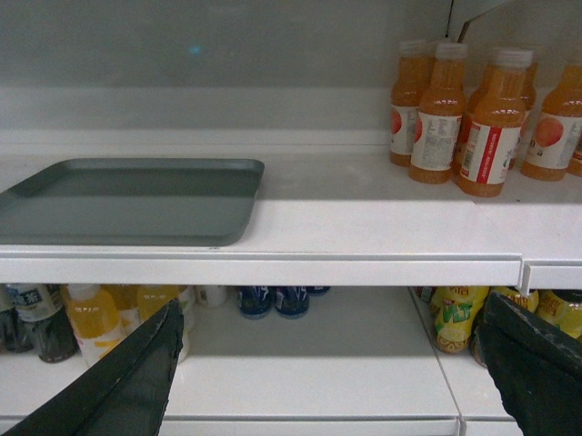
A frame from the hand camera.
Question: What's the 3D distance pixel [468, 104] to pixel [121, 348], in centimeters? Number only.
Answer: 58.3

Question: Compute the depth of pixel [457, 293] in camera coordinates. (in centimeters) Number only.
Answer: 58.4

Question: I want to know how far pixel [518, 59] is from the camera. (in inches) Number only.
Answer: 18.3

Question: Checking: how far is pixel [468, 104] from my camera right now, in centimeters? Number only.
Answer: 53.9

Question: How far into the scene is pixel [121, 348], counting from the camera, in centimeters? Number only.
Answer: 7.8

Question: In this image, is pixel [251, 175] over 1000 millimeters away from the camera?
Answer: No

